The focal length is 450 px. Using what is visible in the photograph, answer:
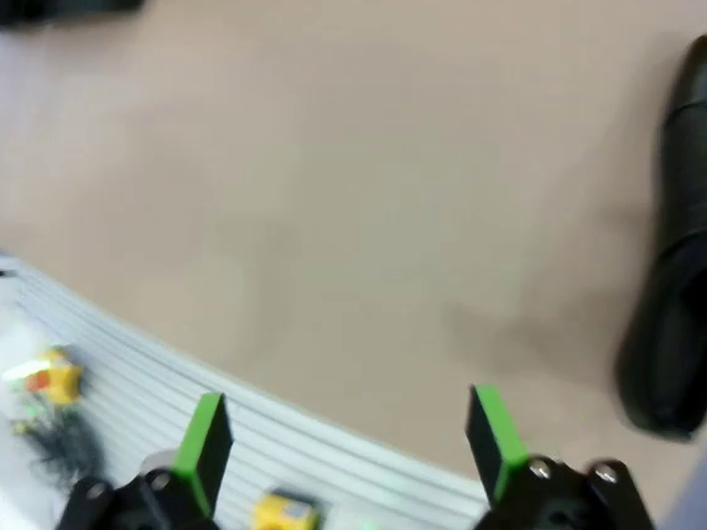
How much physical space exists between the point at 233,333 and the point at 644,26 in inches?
17.22

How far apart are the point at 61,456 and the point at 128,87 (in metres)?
0.713

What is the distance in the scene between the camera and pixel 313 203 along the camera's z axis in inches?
14.32

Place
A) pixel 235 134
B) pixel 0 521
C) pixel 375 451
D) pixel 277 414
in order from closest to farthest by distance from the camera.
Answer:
1. pixel 235 134
2. pixel 375 451
3. pixel 277 414
4. pixel 0 521

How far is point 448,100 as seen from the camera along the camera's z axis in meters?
0.318

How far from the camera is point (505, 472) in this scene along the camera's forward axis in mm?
99

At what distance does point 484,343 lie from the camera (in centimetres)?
32.7

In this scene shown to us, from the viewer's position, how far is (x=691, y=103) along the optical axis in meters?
0.223

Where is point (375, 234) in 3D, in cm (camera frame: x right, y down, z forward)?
(1.7, -2.4, 34.8)

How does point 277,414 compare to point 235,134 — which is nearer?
point 235,134

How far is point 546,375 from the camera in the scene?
31.3cm

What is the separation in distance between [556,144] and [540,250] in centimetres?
7.8

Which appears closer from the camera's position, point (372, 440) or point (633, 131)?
point (633, 131)

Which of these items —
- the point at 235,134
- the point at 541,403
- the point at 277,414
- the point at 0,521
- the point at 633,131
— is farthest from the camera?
the point at 0,521

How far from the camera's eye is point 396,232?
1.122 feet

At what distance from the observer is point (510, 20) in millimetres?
293

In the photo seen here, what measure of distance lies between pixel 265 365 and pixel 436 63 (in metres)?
0.294

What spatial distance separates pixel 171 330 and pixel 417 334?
25.1 centimetres

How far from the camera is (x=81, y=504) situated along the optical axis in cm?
7.5

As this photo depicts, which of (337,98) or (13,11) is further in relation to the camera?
(13,11)

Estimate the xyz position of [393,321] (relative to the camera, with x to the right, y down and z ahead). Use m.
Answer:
(0.031, 0.044, 0.350)

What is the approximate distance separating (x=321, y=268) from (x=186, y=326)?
161mm

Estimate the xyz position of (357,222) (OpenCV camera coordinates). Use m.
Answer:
(0.003, -0.034, 0.352)
